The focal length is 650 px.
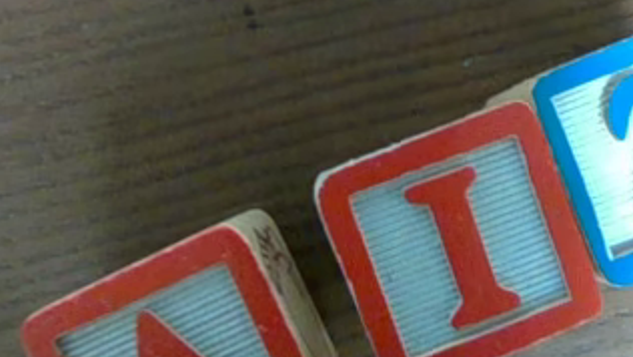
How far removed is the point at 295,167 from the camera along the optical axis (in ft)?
0.367

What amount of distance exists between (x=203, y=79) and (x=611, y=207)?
0.068 meters

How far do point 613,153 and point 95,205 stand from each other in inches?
3.23

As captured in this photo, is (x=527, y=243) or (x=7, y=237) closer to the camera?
(x=527, y=243)

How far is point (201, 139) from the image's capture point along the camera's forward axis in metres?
0.113

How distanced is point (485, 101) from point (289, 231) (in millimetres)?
41

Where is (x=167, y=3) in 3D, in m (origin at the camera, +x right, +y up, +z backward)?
(-0.024, 0.029, -0.113)

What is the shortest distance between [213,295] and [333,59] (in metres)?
0.048

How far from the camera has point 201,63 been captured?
0.369ft

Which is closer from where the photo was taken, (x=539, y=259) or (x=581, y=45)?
(x=539, y=259)

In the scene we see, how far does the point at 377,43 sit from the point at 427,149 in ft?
0.124

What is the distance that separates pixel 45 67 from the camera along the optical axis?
11.3 centimetres

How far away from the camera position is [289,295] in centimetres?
9.0

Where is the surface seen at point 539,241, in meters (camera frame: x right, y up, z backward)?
(0.028, -0.008, -0.079)

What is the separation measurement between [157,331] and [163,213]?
33 millimetres

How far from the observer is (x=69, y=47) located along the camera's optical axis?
0.371 feet

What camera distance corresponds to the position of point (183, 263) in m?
0.082

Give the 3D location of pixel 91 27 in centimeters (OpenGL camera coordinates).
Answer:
(-3.7, 2.5, -11.3)

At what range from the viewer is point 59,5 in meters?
0.113

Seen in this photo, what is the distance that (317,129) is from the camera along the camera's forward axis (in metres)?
0.112

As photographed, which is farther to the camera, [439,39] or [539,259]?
[439,39]
